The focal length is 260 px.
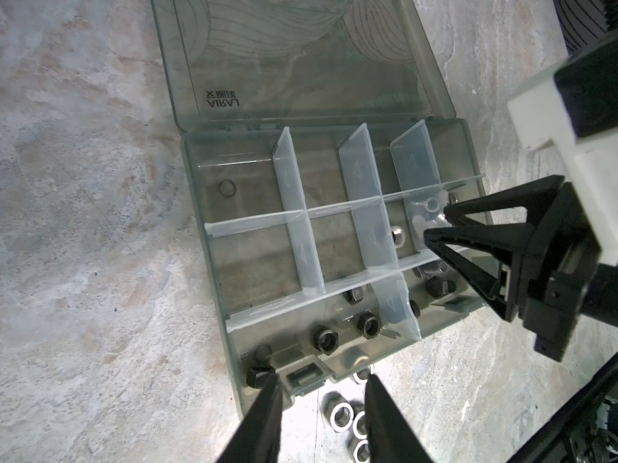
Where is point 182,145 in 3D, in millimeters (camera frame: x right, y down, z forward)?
(-88, -56, 190)

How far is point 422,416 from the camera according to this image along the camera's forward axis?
0.275m

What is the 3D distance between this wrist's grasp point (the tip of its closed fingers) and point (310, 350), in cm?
16.0

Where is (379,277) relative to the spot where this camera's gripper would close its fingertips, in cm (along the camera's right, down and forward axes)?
(5.4, -1.7, 12.1)

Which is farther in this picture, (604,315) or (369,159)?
(369,159)

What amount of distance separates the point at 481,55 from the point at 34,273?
579 mm

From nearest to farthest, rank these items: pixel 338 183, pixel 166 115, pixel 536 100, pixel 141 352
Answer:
1. pixel 536 100
2. pixel 141 352
3. pixel 166 115
4. pixel 338 183

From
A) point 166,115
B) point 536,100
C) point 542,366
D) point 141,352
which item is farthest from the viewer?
point 542,366

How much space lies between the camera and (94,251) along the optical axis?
0.204 m

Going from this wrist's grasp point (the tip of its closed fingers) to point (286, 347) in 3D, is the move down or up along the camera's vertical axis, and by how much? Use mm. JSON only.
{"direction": "down", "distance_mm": 46}

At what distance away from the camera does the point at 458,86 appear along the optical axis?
37.0cm

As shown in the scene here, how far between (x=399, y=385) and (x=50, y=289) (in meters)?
0.313

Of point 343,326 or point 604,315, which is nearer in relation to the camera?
point 604,315

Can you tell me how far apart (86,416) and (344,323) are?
8.13 inches

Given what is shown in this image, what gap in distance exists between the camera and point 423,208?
0.279 meters

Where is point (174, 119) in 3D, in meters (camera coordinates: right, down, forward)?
(-0.116, -0.091, 0.236)

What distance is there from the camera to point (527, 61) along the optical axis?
441mm

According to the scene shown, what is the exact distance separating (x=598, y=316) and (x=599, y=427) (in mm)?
428

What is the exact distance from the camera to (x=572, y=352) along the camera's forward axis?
0.376 m

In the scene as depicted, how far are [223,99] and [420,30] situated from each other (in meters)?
0.293

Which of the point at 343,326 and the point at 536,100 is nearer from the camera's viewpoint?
the point at 536,100

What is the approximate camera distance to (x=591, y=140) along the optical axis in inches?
4.06

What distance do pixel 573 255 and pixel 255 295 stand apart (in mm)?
219

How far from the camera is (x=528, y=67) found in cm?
44.0

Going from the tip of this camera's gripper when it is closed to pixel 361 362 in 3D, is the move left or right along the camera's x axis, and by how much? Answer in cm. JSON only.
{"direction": "right", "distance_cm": 4.0}

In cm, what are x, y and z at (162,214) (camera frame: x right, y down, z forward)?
(-12.0, -1.2, 22.2)

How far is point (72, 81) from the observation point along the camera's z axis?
21.6 centimetres
